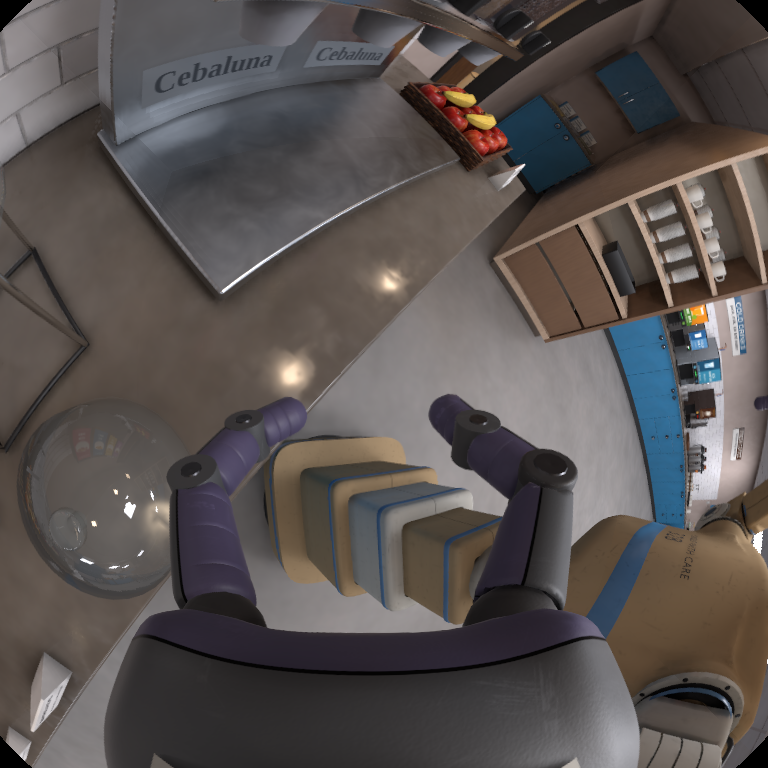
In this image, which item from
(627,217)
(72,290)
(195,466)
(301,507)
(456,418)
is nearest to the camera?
(195,466)

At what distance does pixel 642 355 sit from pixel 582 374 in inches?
53.15

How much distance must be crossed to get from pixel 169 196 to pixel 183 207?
0.026m

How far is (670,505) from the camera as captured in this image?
4018 mm

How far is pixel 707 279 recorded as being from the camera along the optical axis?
1.029 m

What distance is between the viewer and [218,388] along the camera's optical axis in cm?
29.7

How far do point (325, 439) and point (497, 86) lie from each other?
2293 millimetres

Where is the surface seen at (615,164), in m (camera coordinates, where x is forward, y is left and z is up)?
(1.707, -1.998, 1.895)

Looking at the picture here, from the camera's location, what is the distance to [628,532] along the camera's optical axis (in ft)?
1.024

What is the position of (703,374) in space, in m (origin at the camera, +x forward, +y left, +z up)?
(2.485, -4.024, 0.120)

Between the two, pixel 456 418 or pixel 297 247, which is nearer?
pixel 456 418

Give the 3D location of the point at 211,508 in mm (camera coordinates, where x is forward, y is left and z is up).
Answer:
(69, 45, -32)

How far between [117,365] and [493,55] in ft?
2.252

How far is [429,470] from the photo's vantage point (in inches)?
34.13

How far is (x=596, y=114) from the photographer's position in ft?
6.035

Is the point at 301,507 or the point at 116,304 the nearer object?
the point at 116,304

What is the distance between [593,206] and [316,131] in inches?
66.05

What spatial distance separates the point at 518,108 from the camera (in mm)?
2172

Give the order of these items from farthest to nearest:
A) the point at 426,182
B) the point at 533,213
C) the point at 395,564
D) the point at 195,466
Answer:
the point at 533,213, the point at 395,564, the point at 426,182, the point at 195,466

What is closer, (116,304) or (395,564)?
(116,304)

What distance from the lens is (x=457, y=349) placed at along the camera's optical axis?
1.676 meters

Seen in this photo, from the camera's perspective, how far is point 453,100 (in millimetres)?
517

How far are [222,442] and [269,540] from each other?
45.77 inches
